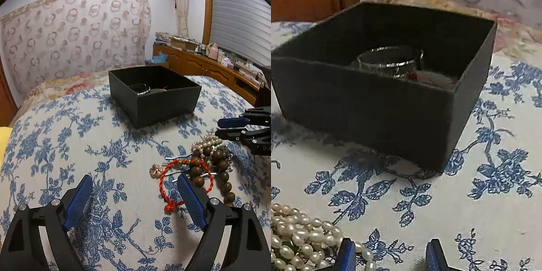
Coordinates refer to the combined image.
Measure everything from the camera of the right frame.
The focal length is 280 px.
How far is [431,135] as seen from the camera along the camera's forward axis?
15.0 cm

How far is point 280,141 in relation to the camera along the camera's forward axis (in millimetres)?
188

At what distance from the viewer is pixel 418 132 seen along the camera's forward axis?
0.153 metres

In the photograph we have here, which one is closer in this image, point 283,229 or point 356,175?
point 283,229

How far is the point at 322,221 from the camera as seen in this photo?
0.428 ft

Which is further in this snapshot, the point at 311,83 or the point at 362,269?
the point at 311,83

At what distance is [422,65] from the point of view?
256mm

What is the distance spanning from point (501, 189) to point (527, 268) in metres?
0.050

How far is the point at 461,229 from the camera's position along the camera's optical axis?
13.9 centimetres

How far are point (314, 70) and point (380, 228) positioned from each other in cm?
9.7

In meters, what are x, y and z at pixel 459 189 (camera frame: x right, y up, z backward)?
(0.031, -0.030, -0.158)

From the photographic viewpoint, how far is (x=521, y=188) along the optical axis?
0.159 m

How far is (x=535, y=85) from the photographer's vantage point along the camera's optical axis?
0.814 ft

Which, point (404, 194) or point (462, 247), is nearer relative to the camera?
point (462, 247)

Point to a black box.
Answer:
(365, 108)

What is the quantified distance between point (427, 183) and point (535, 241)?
0.229 feet

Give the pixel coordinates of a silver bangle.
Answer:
[390, 62]

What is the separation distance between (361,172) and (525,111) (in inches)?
5.50

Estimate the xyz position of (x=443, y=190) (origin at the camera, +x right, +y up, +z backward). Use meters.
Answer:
(0.021, -0.031, -0.158)
